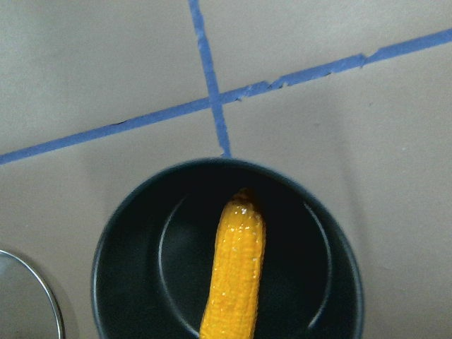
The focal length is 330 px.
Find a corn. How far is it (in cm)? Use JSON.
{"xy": [229, 316], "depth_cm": 25.5}
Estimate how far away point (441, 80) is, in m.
0.270
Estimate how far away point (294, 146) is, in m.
0.298
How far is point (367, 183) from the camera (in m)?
0.283
